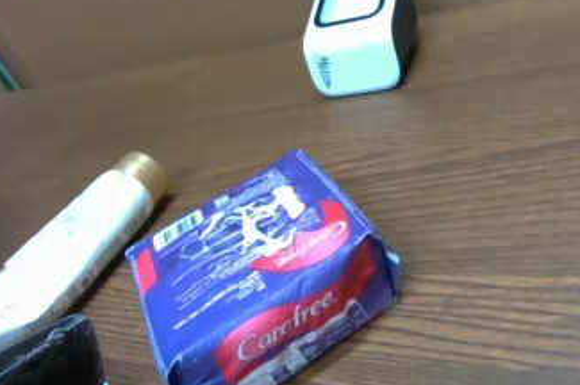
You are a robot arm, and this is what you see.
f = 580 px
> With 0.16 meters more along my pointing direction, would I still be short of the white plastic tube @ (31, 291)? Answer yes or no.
Yes
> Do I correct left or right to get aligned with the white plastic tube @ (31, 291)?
Left
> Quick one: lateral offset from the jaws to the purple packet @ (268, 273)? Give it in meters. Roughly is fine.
Left: 0.06 meters
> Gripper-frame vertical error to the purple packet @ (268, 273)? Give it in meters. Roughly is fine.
Down: 0.11 meters
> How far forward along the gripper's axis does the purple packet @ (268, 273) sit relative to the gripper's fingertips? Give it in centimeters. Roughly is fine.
17 centimeters
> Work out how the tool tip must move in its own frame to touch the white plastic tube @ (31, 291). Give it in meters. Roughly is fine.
Left: 0.23 meters, down: 0.18 meters, forward: 0.23 meters
